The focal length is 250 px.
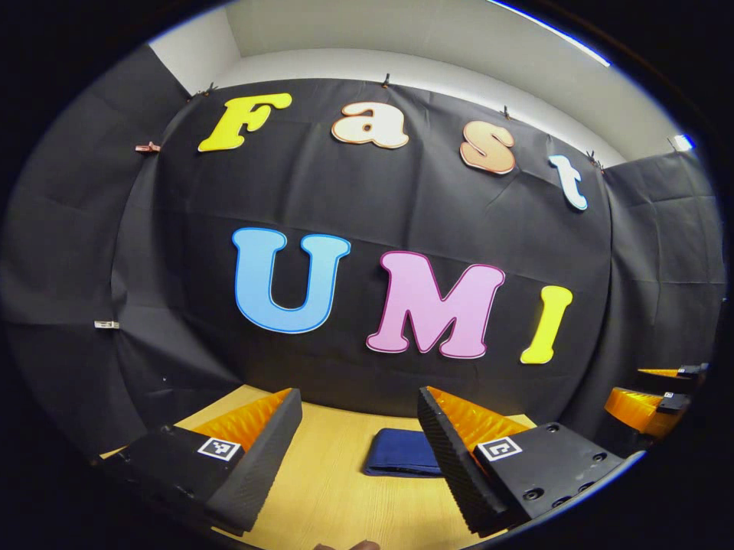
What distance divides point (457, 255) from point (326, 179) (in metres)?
0.425

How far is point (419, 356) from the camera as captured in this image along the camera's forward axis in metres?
0.672

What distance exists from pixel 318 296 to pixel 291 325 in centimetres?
12.6

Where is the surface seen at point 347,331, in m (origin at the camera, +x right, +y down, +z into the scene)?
(-0.055, 0.179, 0.661)

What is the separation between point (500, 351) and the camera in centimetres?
66.3

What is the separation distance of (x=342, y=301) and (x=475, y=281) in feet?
1.238

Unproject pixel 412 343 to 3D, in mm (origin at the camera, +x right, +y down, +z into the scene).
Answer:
(133, 221, 669)

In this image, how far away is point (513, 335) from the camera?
2.155ft

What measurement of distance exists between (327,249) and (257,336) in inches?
14.18

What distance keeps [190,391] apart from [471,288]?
1080mm

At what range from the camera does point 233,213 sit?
605mm

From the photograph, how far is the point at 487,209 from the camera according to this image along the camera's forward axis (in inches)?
24.46

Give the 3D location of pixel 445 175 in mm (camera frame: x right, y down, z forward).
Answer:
(222, -322, 620)

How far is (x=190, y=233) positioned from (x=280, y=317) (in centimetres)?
42.0

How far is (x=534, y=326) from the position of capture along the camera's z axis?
654 mm

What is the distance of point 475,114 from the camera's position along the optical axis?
2.007 feet

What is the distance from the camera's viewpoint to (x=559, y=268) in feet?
2.106

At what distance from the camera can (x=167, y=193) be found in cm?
58.2
